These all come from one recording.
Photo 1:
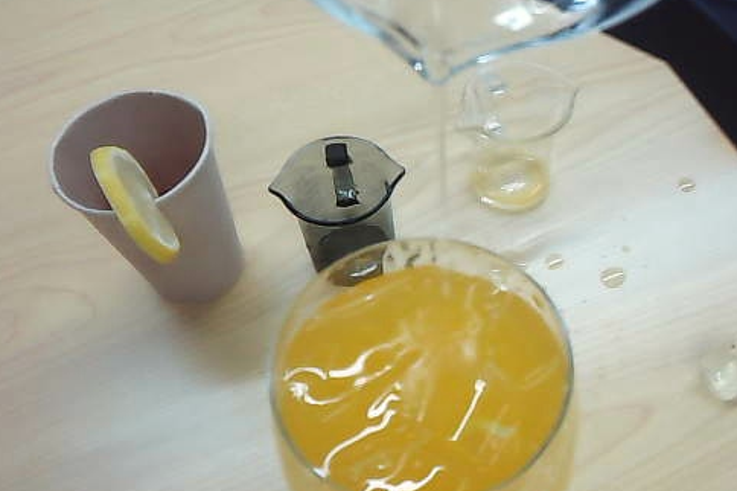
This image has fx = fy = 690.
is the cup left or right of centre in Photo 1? left
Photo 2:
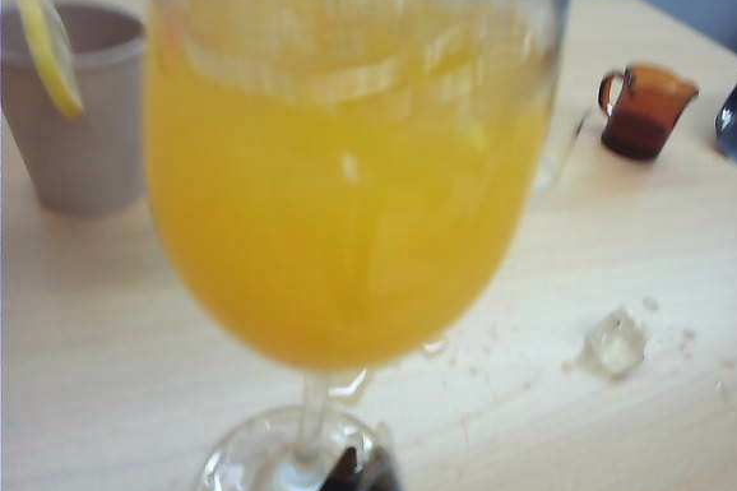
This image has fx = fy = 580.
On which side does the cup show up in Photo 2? right
